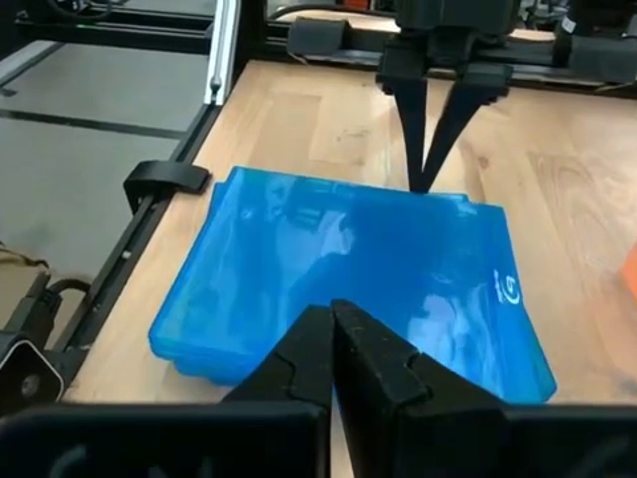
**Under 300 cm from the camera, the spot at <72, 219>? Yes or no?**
yes

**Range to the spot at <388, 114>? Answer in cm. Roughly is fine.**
Its depth is about 42 cm.

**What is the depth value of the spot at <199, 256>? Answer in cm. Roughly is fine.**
It's roughly 22 cm from the lens.

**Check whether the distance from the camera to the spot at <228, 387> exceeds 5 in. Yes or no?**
yes

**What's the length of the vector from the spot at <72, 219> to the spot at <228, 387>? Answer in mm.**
approx 1461 mm

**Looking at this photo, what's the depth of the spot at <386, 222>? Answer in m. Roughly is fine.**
Around 0.26 m.

